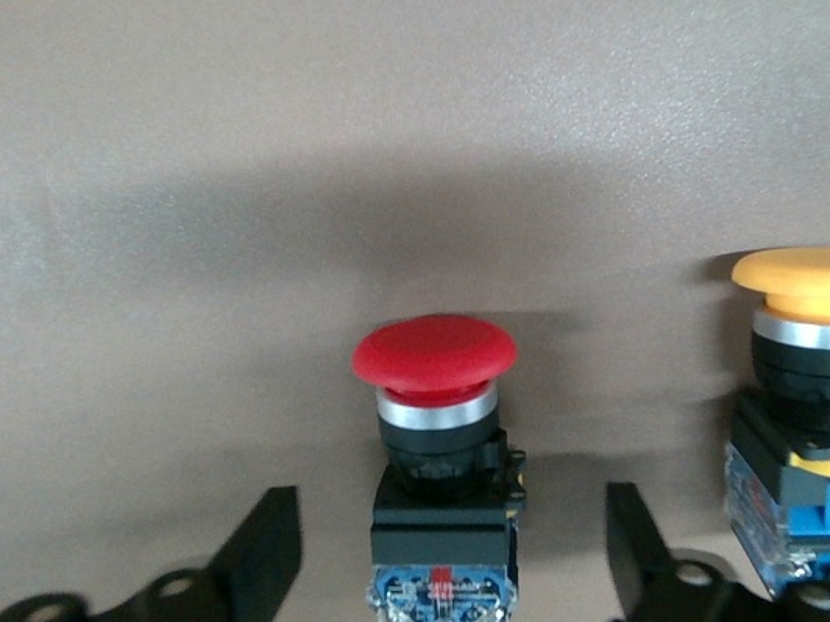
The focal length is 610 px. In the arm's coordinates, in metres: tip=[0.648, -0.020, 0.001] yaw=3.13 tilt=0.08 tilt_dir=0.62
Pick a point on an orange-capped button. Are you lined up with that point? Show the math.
Orange-capped button: at (826, 421)
Where the gripper would land: (452, 502)
Gap right in the picture ≈ 0.087 m
Gap up in the picture ≈ 0.033 m
Picture right, in the arm's axes = (cos(yaw), sin(yaw)) = (cos(3.13), sin(3.13)) = (-1.000, 0.012)
Picture up, in the arm's axes = (-sin(yaw), cos(yaw)) = (-0.012, -1.000)
Move = gap right · picture right + gap up · picture up = 0.087 · (-1.000, 0.012) + 0.033 · (-0.012, -1.000) = (-0.087, -0.032) m
New position = tip + move = (0.648, -0.020) + (-0.087, -0.032) = (0.561, -0.052) m
Length of the move = √((-0.087)² + (-0.032)²) = 0.093 m
Lined up (within 0.02 m)? 0.093 ≥ 0.02, so no
